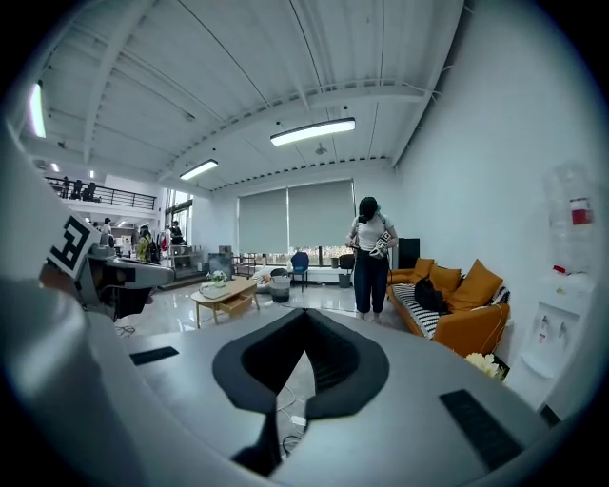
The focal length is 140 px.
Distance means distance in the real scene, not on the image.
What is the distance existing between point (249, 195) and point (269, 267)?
7.368 ft

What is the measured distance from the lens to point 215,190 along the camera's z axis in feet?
14.12

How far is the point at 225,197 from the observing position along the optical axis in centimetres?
422.1

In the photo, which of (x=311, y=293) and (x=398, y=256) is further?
(x=311, y=293)

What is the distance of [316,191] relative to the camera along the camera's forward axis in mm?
3550

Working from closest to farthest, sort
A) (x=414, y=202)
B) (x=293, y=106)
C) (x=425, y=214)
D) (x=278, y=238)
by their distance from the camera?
(x=293, y=106)
(x=425, y=214)
(x=414, y=202)
(x=278, y=238)

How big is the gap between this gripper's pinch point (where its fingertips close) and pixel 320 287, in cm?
323.6

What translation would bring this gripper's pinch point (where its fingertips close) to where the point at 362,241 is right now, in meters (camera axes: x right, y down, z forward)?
(0.600, -0.014, 1.407)

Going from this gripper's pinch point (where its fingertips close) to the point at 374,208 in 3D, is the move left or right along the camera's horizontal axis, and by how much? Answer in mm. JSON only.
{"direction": "right", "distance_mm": 661}

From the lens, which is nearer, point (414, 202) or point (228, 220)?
point (414, 202)

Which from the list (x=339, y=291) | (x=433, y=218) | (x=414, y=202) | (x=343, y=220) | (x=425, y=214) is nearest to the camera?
(x=433, y=218)

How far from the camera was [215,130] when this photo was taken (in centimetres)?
177.7

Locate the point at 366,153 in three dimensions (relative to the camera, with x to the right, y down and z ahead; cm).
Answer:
(127.4, -180.6, 272.4)

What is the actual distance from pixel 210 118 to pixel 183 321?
291.8 centimetres

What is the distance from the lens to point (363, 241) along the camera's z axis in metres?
1.49

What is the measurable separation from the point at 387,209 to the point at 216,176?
4394 millimetres

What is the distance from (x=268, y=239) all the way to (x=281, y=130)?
8.785ft

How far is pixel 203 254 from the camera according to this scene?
445.5 centimetres

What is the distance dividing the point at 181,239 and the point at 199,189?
1.87 m

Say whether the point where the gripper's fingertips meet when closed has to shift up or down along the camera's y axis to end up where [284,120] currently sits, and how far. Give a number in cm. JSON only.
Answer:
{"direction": "up", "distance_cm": 180.4}

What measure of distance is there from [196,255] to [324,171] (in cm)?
496.5

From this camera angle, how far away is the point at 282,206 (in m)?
3.81

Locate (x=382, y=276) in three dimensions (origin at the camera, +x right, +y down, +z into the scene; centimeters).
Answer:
(77.0, 40.2, 137.0)

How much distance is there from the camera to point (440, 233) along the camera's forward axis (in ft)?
5.00

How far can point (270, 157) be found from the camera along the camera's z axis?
2.83 m

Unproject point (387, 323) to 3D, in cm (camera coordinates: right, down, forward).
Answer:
(98.3, 106.1, 148.3)

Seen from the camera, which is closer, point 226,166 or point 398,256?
point 398,256
